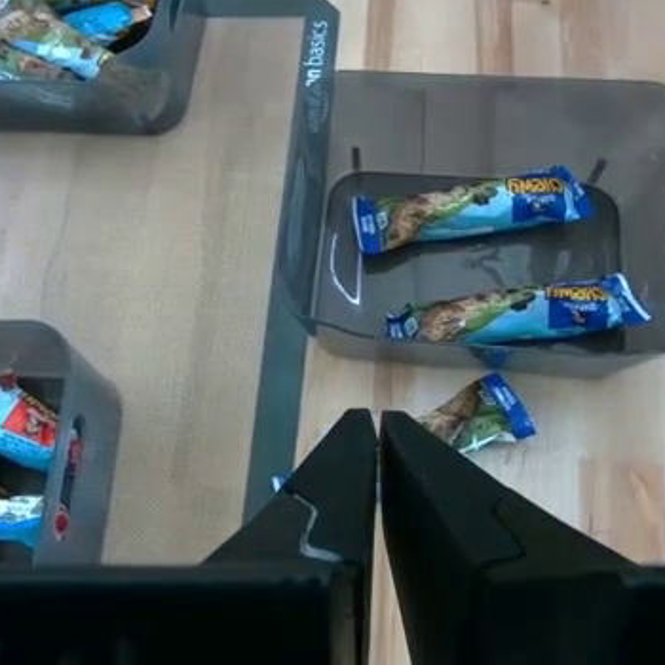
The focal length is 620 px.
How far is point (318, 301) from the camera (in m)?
0.36
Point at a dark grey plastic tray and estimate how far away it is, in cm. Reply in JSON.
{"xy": [430, 132], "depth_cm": 34.6}
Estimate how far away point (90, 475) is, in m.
0.31
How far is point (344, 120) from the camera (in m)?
0.35
